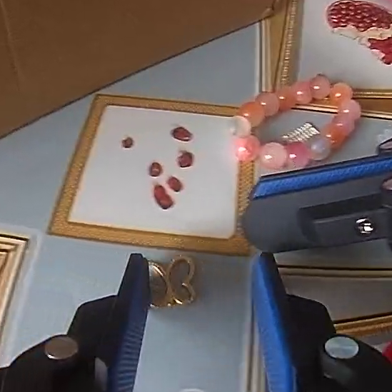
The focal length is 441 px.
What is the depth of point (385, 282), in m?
0.14
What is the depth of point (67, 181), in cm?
15.4
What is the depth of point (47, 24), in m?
0.15
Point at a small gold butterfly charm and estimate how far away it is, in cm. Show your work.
Position in the image: (172, 281)
Edges: (171, 259), (175, 305)
Size in the image = √((175 - 171)² + (305 - 259)²) = 46 px
Real size ≈ 1.5 cm
Distance from the camera = focal length · real size / size in the image = 441 · 1.5 / 46 = 14.4 cm
